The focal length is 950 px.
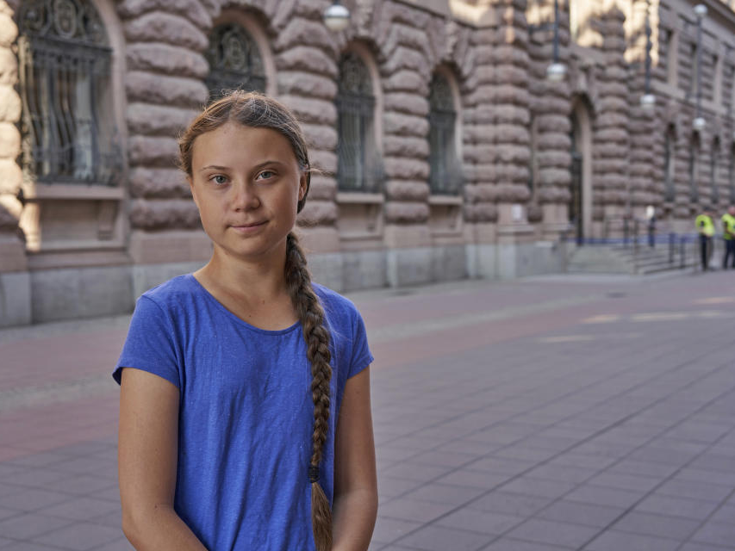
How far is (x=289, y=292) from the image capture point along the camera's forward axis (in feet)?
5.97

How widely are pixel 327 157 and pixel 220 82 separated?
8.16 ft

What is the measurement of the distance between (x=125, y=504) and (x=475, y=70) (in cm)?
2203

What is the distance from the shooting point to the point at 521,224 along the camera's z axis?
23328mm

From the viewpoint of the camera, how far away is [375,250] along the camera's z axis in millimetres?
19437

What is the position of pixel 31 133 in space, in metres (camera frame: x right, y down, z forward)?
(-4.54, -1.93, 12.86)

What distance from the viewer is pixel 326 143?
17547mm

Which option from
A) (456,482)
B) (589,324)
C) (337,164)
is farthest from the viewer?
(337,164)

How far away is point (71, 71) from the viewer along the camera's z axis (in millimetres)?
13484

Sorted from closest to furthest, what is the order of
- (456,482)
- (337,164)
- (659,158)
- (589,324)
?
1. (456,482)
2. (589,324)
3. (337,164)
4. (659,158)

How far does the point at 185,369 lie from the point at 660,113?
110 feet

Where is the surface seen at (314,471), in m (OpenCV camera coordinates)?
(-0.10, 0.36, 1.74)

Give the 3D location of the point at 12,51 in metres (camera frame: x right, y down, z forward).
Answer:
(-4.55, -2.88, 12.20)

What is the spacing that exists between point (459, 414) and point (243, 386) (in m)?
5.86

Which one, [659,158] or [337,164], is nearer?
[337,164]

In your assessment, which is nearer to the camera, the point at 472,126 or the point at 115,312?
the point at 115,312

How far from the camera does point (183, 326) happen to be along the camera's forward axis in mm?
1689

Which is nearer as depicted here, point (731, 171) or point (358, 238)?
point (358, 238)

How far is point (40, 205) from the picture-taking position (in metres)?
13.0

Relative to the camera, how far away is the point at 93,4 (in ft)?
45.1

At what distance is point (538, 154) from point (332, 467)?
79.1 ft

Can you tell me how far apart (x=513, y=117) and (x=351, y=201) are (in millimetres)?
5922

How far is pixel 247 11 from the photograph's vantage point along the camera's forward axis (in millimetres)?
16359
